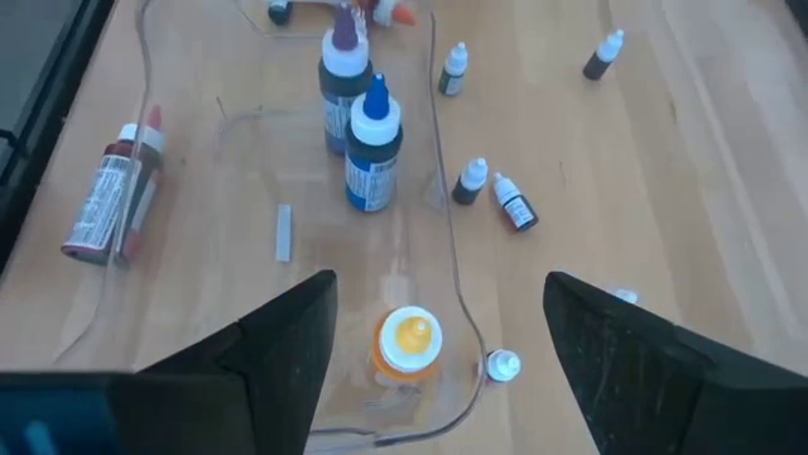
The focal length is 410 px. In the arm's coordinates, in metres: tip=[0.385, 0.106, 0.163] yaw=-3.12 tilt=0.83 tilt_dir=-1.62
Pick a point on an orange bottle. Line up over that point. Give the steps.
Orange bottle: at (408, 344)
Going straight down, the gripper lands at: (414, 348)
Offset right in the image: about -0.003 m
Offset up in the image: about 0.001 m
Image right, in the arm's axes = (cos(yaw), sin(yaw)) = (cos(-3.12), sin(-3.12)) = (-1.000, -0.022)
Image up, in the arm's axes = (-sin(yaw), cos(yaw)) = (0.022, -1.000)
Move = offset right * image right + offset up * image up = -0.003 * (-1.000, -0.022) + 0.001 * (0.022, -1.000) = (0.003, -0.001) m
New position = tip + move = (0.385, 0.106) + (0.003, -0.001) = (0.388, 0.105) m
Length of the move = sqrt(0.003^2 + (-0.001)^2) = 0.003 m
Lined up already (within 0.02 m)? 0.003 < 0.02, so yes
